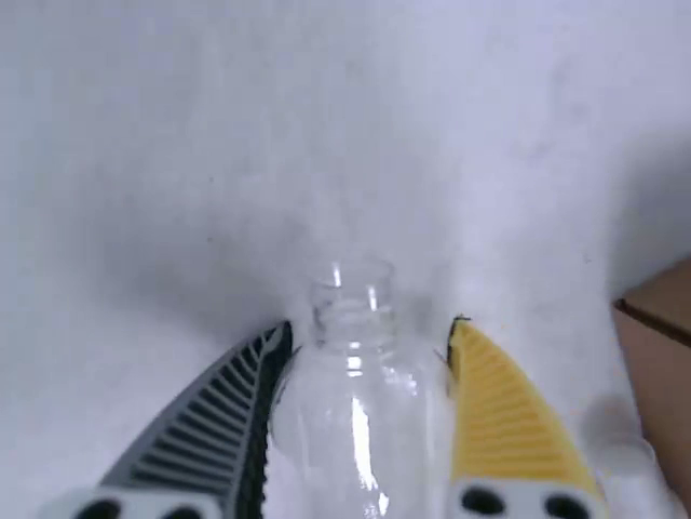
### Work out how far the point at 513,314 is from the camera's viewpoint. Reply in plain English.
Relative to the camera, the point at 513,314 sits at a depth of 13.9 centimeters.

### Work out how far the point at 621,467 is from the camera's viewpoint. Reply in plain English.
Relative to the camera, the point at 621,467 sits at a depth of 14.6 centimeters.

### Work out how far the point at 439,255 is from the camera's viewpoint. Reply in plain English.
Relative to the camera, the point at 439,255 sits at a depth of 12.9 centimeters.

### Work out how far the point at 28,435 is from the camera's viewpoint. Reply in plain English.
Relative to the camera, the point at 28,435 sits at a depth of 11.2 centimeters.

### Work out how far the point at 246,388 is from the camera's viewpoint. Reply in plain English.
Relative to the camera, the point at 246,388 sits at a depth of 10.0 centimeters.

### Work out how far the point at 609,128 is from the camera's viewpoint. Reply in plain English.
Relative to the camera, the point at 609,128 sits at a depth of 13.4 centimeters.

